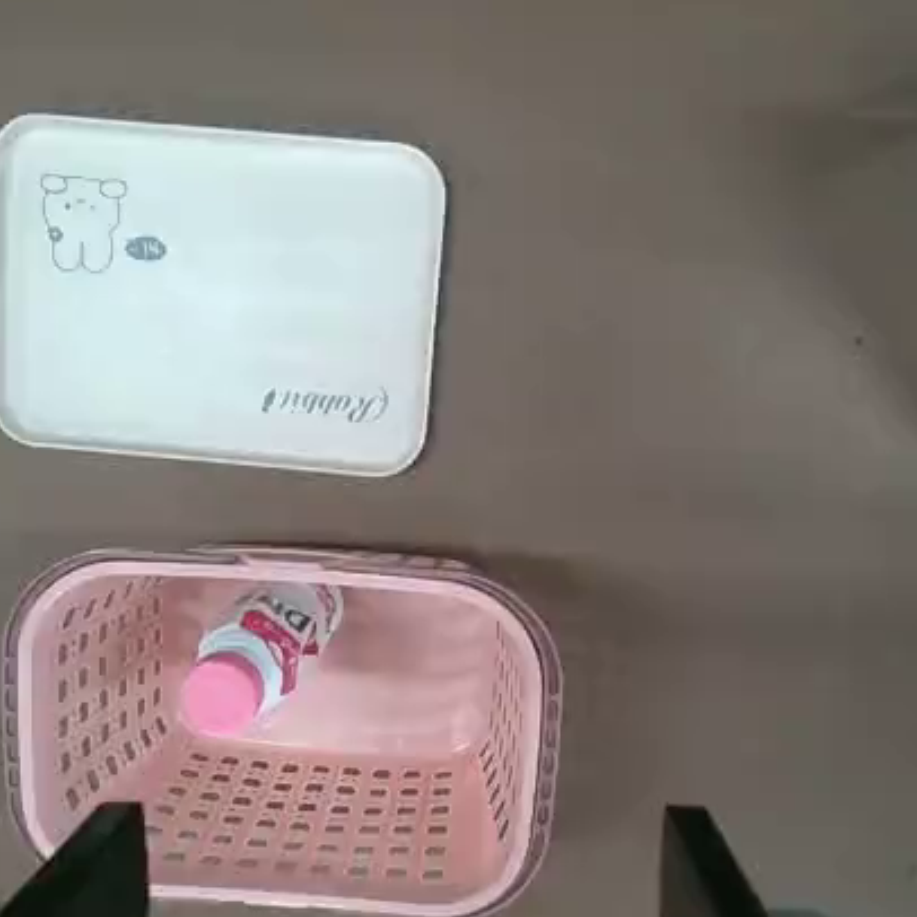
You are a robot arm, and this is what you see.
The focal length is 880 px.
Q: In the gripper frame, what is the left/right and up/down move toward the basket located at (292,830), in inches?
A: 4.1 inches to the left, 7.5 inches down
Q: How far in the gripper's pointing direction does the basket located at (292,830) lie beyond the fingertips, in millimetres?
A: ~386 millimetres
